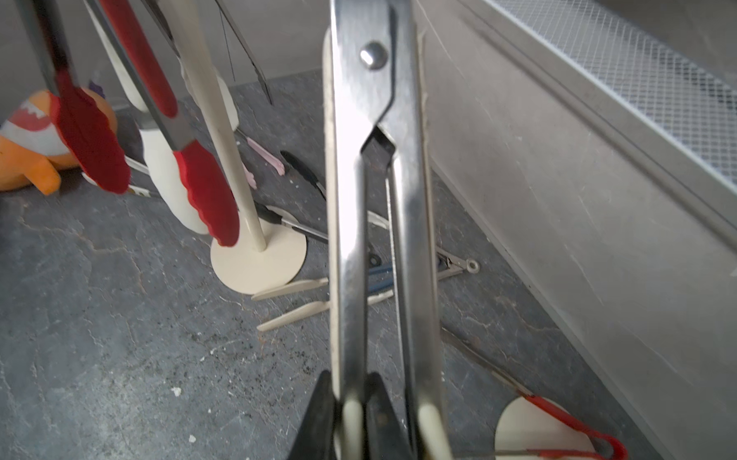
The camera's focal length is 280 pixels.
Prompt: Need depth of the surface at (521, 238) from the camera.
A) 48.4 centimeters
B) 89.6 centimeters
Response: A)

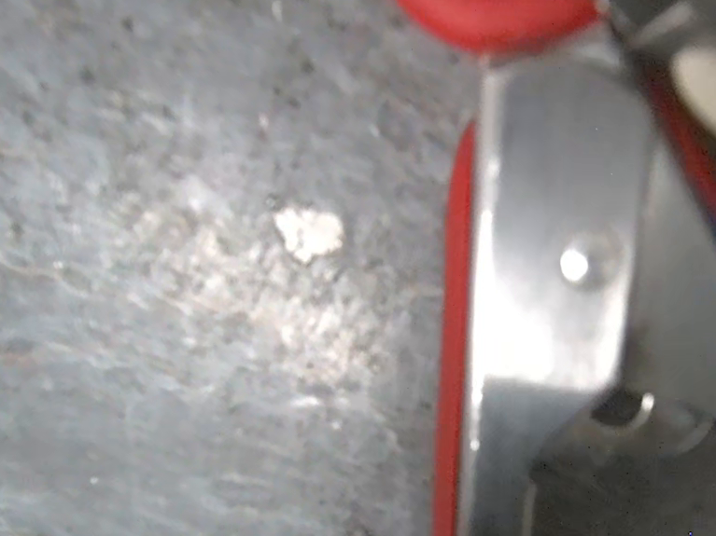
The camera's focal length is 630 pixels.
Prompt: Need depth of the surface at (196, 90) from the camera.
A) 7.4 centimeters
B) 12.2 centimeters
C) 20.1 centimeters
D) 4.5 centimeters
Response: A)

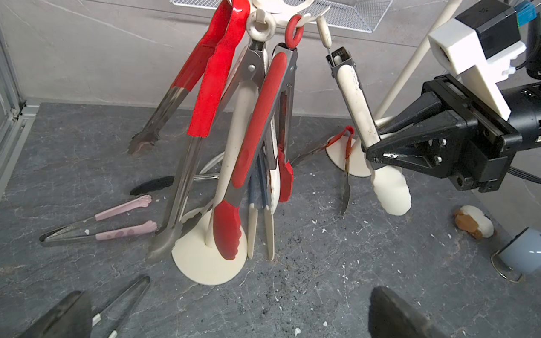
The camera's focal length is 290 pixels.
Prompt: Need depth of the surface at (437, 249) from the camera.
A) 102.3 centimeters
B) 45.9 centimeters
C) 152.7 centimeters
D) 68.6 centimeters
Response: D)

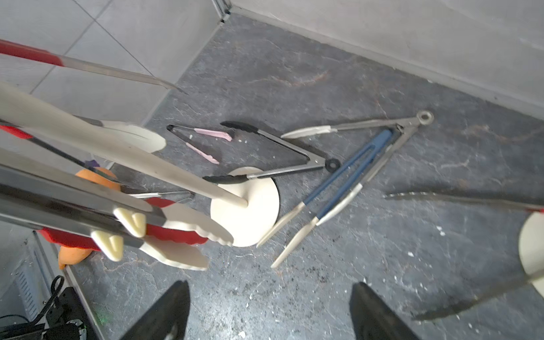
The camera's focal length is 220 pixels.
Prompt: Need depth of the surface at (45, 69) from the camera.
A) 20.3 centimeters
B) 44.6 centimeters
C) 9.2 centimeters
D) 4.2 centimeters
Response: B)

